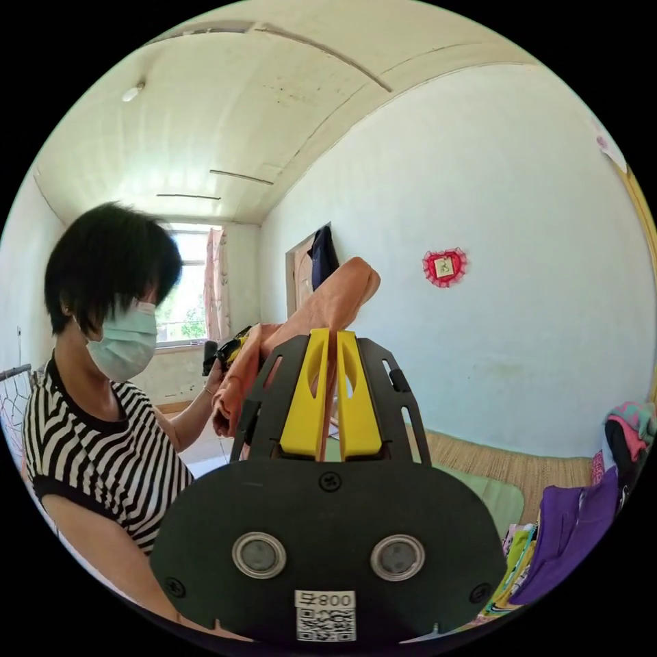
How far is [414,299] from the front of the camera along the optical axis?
3.671 ft

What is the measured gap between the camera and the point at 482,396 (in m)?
0.839

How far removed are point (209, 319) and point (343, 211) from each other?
8.566ft

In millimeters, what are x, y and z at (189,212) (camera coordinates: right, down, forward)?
(-2391, -2026, 2300)

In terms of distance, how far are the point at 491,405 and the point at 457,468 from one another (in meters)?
0.388

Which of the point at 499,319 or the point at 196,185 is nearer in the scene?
the point at 499,319

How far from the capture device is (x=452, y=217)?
0.827 metres

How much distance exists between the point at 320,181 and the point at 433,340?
187.1 centimetres

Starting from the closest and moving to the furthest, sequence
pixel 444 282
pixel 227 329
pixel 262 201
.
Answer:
pixel 444 282 < pixel 262 201 < pixel 227 329

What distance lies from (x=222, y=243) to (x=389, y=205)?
2857 millimetres

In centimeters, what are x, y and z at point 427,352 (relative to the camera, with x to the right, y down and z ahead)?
(58.9, 11.2, 110.0)

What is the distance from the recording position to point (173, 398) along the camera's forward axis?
248.3 cm

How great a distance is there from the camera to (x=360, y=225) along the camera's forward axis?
134.7 cm

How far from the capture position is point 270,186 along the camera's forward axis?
2080mm

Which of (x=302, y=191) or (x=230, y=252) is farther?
(x=230, y=252)

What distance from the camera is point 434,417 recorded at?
109.0cm

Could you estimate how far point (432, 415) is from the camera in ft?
3.594

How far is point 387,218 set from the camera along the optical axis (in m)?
1.158

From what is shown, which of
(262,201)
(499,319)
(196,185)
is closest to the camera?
(499,319)

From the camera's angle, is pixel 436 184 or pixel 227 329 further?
pixel 227 329

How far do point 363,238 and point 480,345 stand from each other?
1.093m

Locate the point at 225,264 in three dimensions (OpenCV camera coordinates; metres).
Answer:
(-1.800, -1.168, 2.838)

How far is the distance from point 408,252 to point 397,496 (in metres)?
1.274
